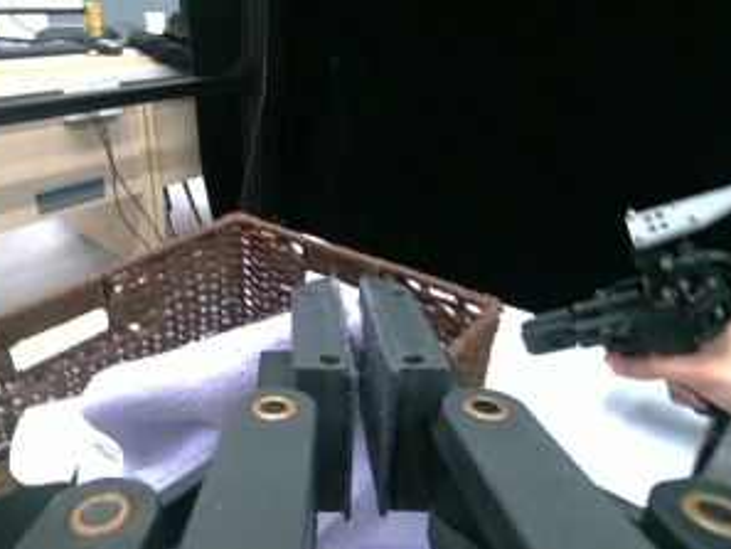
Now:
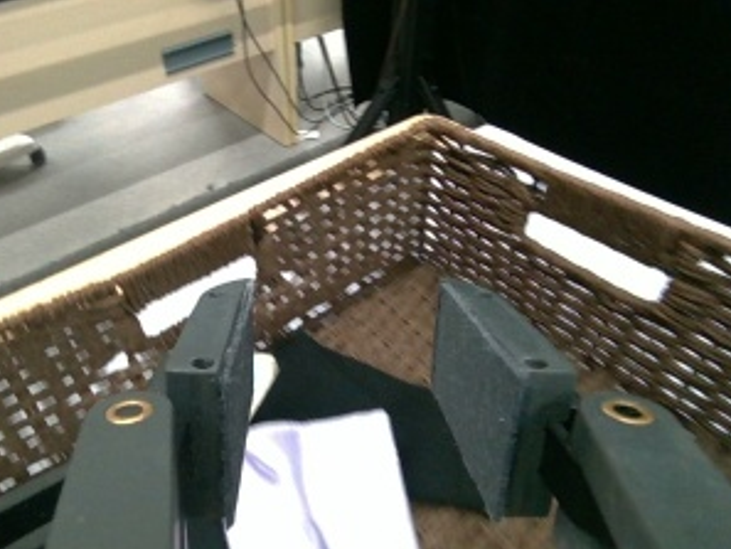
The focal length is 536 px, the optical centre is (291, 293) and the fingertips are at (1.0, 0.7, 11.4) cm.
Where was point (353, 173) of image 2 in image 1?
[180, 251]
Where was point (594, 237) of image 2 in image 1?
[341, 280]
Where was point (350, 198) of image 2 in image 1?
[180, 269]
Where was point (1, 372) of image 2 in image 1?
out of view
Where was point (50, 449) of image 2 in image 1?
out of view
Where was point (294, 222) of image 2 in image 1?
[136, 285]
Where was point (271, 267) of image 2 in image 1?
[120, 318]
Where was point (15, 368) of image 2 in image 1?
out of view
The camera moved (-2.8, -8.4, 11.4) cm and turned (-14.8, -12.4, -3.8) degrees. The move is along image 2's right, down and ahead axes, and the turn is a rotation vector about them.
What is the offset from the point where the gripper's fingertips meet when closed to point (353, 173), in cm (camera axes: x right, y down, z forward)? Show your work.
In image 1: (180, 251)
Lens distortion: small
Without the rotation = (180, 251) rotated by (14.8, 12.4, 3.8) degrees = (303, 104)
Shift in y = 104 − 173 = -69 px
Pixels from centre = 104 − 293 = -189 px
Depth = (focal length × move down − pixels from centre × move ahead) ÷ shift = (536 × (-8.4) − (-189) × 11.4) ÷ (-69) = (-4502.4 − (-2154.6)) ÷ (-69) = -2347.8 ÷ (-69) = 34.0 cm
Right of the camera = (x − centre x) × depth ÷ focal length = (353 − 291) × 34.0 ÷ 536 = 3.9 cm
Down from the camera = (y − centre y) × depth ÷ focal length = (173 − 293) × 34.0 ÷ 536 = -7.6 cm
Offset = (right, down, depth) − fingertips = (3.9, -7.6, 34.0) − (1.0, 0.7, 11.4) = (2.9, -8.3, 22.6) cm
Between the fingers? no
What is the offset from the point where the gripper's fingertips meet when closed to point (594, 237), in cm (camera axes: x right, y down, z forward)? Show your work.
In image 1: (341, 280)
Lens distortion: small
Without the rotation = (341, 280) rotated by (14.8, 12.4, 3.8) degrees = (473, 141)
Shift in x = 473 − 594 = -121 px
Pixels from centre = 473 − 291 = 182 px
Depth = (focal length × move right − pixels from centre × move ahead) ÷ shift = (536 × (-2.8) − 182 × 11.4) ÷ (-121) = (-1500.8 − 2074.8) ÷ (-121) = -3575.6 ÷ (-121) = 29.6 cm
Right of the camera = (x − centre x) × depth ÷ focal length = (594 − 291) × 29.6 ÷ 536 = 16.7 cm
Down from the camera = (y − centre y) × depth ÷ focal length = (237 − 293) × 29.6 ÷ 536 = -3.1 cm
Offset = (right, down, depth) − fingertips = (16.7, -3.1, 29.6) − (1.0, 0.7, 11.4) = (15.7, -3.8, 18.2) cm
Between the fingers? no
